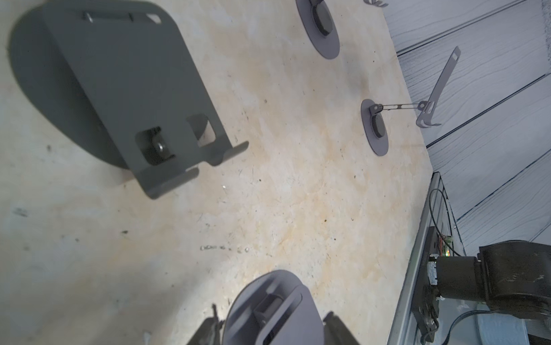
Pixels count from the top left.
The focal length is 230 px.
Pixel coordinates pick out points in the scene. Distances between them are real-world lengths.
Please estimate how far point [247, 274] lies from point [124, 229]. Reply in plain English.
It comes to 7.8 cm.
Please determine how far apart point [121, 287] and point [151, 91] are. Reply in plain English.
Just about 8.8 cm.
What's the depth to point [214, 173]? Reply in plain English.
Point [214, 173] sits about 14.5 cm away.
